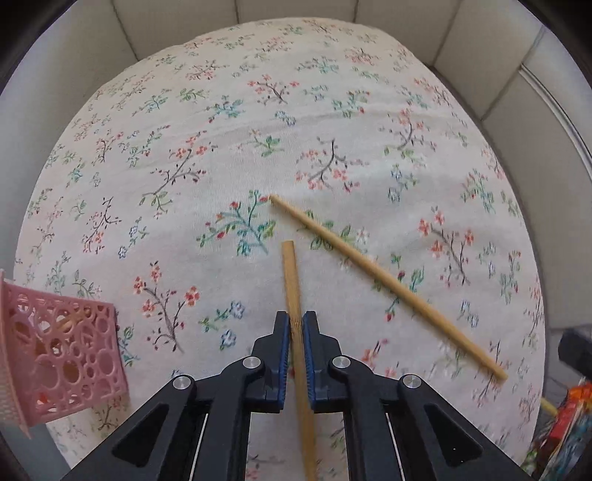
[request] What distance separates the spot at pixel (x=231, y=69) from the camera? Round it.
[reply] 7 in
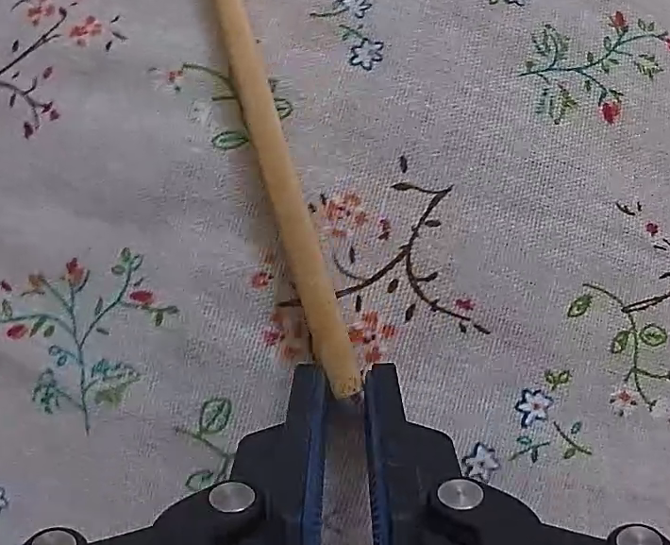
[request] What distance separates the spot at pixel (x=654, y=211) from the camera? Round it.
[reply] 5 in
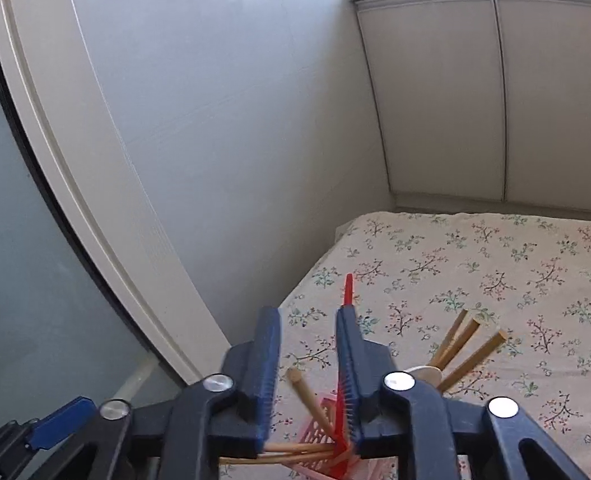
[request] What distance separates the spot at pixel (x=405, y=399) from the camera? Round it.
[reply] 3 in
